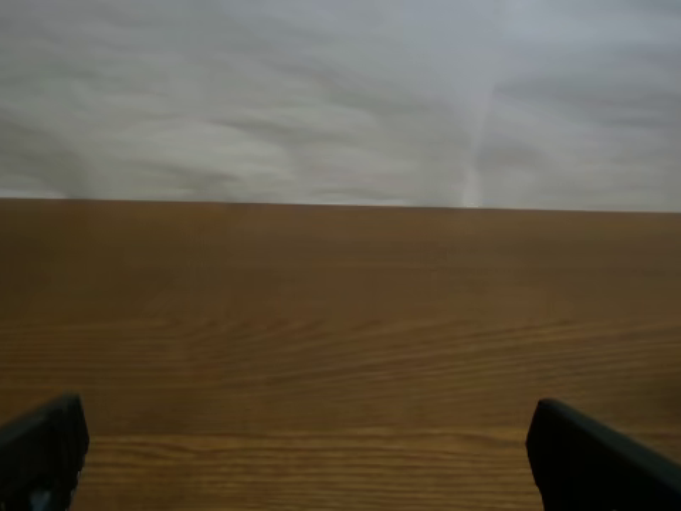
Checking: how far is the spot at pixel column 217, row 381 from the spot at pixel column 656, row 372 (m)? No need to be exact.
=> 0.36 metres
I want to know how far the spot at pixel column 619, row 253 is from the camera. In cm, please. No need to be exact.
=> 59 centimetres
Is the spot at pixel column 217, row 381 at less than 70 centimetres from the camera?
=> Yes
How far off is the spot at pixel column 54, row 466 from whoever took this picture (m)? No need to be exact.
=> 0.08 metres
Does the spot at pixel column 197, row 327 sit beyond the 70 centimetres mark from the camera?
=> No
